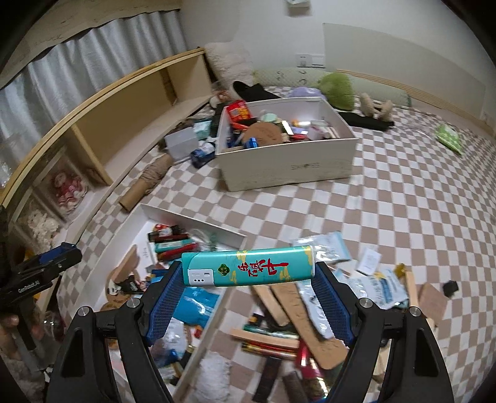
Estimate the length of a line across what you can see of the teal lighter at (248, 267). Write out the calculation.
Physical span ≈ 2.0 cm
Edges: (247, 250), (249, 285)
Apparent span = √((249 - 247)² + (285 - 250)²) = 35 px
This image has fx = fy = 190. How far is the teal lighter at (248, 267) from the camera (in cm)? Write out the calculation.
Distance from the camera = focal length · physical span / apparent span = 190 · 2.0 / 35 = 10.9 cm
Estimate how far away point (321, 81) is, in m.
0.643
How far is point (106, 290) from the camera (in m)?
0.288
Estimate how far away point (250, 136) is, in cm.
45.1
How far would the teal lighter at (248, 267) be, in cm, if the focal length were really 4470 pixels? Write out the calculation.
Distance from the camera = focal length · physical span / apparent span = 4470 · 2.0 / 35 = 255.4 cm
